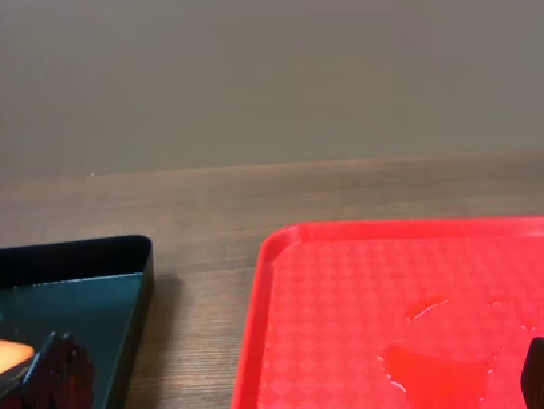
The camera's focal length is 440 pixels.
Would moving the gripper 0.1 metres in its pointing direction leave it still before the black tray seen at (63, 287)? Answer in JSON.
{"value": true}

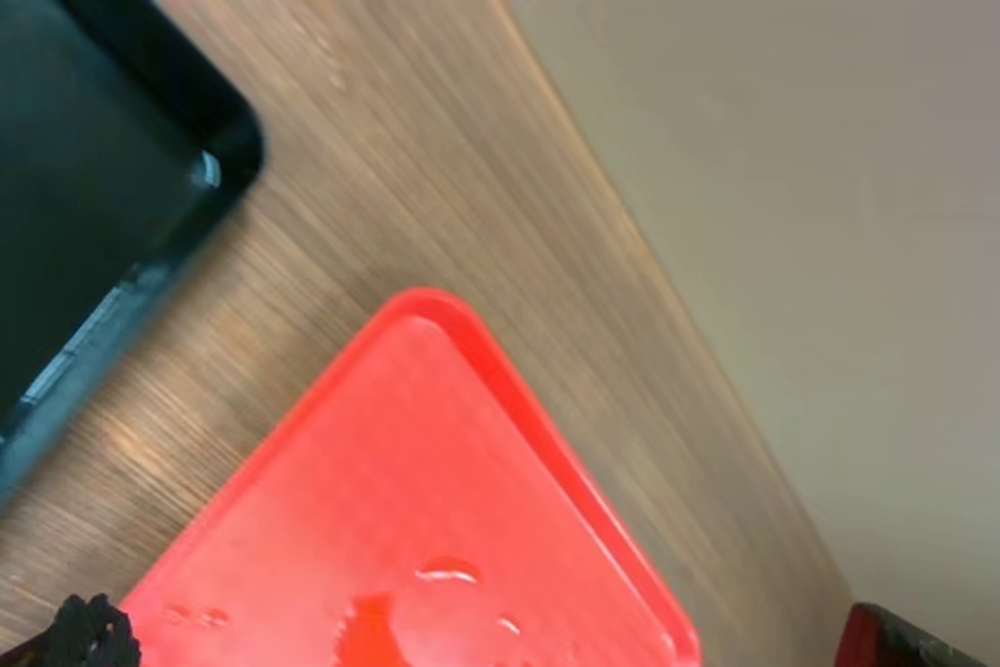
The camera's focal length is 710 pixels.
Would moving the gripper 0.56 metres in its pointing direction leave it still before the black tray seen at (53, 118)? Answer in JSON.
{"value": false}

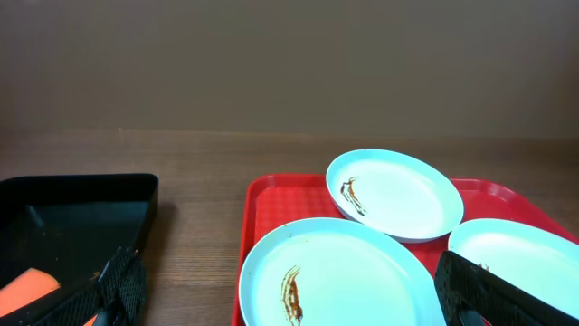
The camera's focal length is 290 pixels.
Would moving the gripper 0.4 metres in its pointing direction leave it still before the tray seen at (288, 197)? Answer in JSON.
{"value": false}

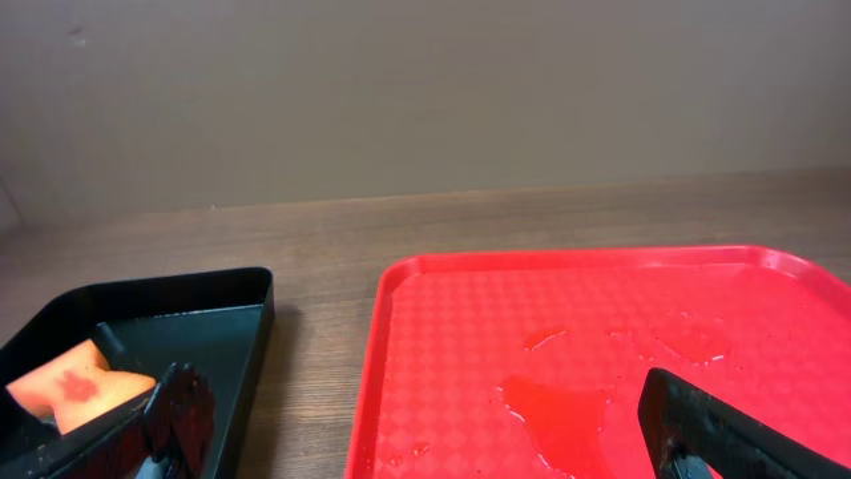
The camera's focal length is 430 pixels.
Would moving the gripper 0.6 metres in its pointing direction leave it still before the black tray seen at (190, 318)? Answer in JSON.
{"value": false}

